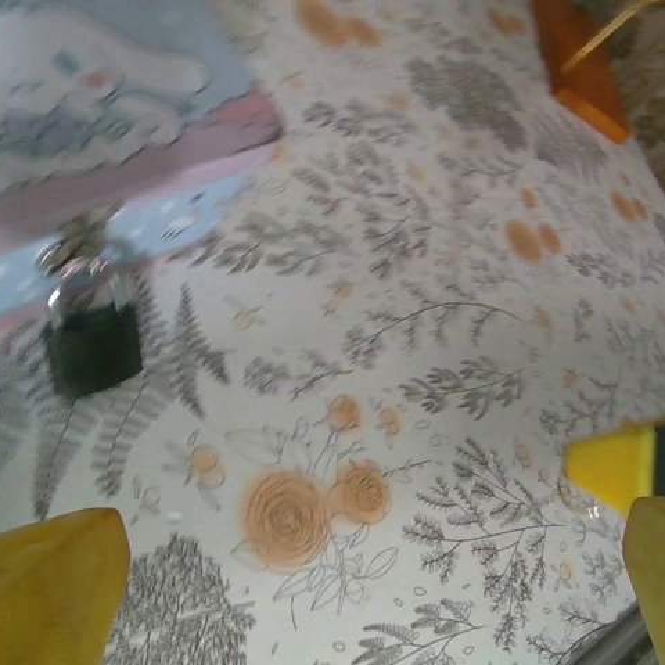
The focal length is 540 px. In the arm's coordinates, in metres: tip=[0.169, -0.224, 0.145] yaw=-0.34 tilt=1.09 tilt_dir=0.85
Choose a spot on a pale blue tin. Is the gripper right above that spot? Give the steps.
Pale blue tin: pixel (56, 139)
Spot straight below the gripper: (154, 585)
Gap right in the picture: about -0.069 m
Gap up in the picture: about 0.107 m
Picture right, in the arm's axes = (cos(yaw), sin(yaw)) = (cos(-0.34), sin(-0.34)) = (0.943, -0.333)
Picture up, in the arm's axes = (-sin(yaw), cos(yaw)) = (0.333, 0.943)
Move = gap right * picture right + gap up * picture up = -0.069 * (0.943, -0.333) + 0.107 * (0.333, 0.943) = (-0.029, 0.124) m
Target = tip + move = (0.169, -0.224) + (-0.029, 0.124) = (0.140, -0.100) m
Length of the move = sqrt((-0.029)^2 + 0.124^2) = 0.127 m
Lined up (within 0.02 m)? 0.127 >= 0.02, so no
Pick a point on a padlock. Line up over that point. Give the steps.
Padlock: pixel (92, 345)
Spot straight below the gripper: (154, 585)
Gap right in the picture: about -0.041 m
Gap up in the picture: about 0.071 m
Picture right, in the arm's axes = (cos(yaw), sin(yaw)) = (cos(-0.34), sin(-0.34)) = (0.943, -0.333)
Picture up, in the arm's axes = (-sin(yaw), cos(yaw)) = (0.333, 0.943)
Move = gap right * picture right + gap up * picture up = -0.041 * (0.943, -0.333) + 0.071 * (0.333, 0.943) = (-0.015, 0.081) m
Target = tip + move = (0.169, -0.224) + (-0.015, 0.081) = (0.154, -0.143) m
Length of the move = sqrt((-0.015)^2 + 0.081^2) = 0.082 m
Lined up already (within 0.02 m)? 0.082 >= 0.02, so no
